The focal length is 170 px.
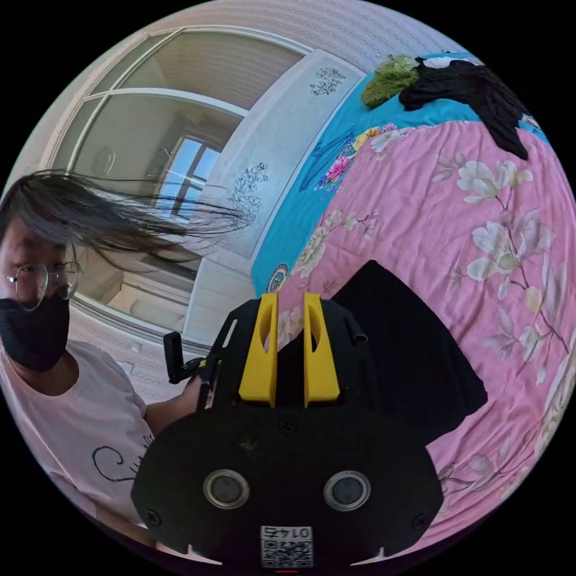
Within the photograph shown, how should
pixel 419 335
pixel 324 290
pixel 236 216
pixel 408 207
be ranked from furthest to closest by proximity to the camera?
pixel 236 216, pixel 324 290, pixel 408 207, pixel 419 335

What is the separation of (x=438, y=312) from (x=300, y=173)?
126.0cm

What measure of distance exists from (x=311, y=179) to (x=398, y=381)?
44.15 inches

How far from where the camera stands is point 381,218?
1.267 feet

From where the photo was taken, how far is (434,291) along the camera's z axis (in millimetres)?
238

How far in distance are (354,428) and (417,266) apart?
350mm

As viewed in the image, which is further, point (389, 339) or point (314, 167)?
point (314, 167)

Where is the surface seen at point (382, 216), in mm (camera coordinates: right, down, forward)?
(251, -215, 383)

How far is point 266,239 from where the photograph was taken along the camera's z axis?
1230mm

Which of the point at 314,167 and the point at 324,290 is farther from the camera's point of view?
the point at 314,167

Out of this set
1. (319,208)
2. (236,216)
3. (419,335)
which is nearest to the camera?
(419,335)

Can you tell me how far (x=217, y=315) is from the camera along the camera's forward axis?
66.54 inches

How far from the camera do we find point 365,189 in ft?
1.538

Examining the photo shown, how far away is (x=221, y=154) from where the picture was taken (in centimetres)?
90.5

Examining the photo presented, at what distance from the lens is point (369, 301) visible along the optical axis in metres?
0.329

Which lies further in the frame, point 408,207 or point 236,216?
point 236,216

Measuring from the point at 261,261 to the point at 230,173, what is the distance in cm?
70.3

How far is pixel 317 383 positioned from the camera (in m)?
0.063

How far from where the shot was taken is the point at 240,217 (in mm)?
1162

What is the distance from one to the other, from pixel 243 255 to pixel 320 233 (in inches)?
32.04

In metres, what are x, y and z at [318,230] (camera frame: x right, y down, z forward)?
(0.125, -0.283, 0.689)

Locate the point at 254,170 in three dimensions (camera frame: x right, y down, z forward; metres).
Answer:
(-0.257, -0.916, 1.012)

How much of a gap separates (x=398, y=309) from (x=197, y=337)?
6.610ft
